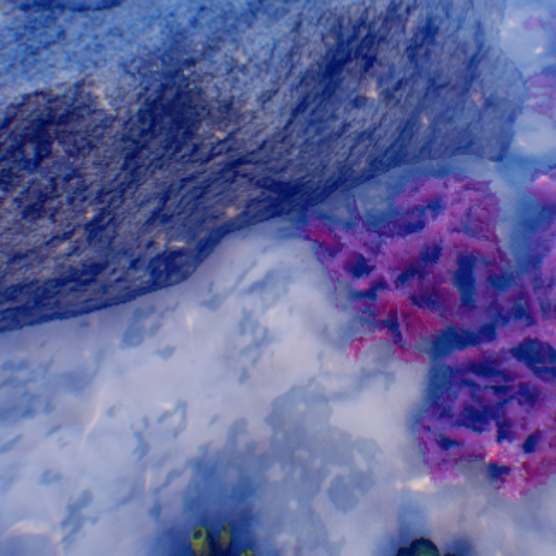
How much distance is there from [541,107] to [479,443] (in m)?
5.84

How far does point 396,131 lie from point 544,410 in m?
3.22

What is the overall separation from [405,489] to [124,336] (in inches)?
120

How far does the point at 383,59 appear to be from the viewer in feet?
17.6

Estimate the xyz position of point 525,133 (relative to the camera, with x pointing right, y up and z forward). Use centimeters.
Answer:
(379, 220, 771)

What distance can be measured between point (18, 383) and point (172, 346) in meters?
1.55

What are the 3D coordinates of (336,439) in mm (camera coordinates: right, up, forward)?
(545, -1346, 5016)

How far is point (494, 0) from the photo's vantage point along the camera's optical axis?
271 inches

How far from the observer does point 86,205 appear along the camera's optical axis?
4774 mm

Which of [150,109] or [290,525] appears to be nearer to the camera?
[150,109]

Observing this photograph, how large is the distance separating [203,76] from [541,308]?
3.91m

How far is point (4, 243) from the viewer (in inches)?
187

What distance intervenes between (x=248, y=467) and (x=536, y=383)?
256 cm

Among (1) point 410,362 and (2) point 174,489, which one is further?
(2) point 174,489

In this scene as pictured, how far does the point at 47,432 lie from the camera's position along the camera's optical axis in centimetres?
580

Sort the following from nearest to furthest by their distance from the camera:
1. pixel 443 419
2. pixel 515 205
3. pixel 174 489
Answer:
pixel 443 419 → pixel 174 489 → pixel 515 205

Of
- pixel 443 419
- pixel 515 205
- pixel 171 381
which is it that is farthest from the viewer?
pixel 515 205

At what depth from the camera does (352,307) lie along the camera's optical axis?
209 inches

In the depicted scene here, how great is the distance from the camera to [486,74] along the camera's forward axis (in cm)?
666

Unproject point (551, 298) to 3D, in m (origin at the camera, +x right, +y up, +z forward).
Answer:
(2.81, -0.22, 5.38)

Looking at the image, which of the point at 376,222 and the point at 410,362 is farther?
the point at 376,222

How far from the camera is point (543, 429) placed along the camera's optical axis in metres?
4.60

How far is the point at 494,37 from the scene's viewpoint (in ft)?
21.8
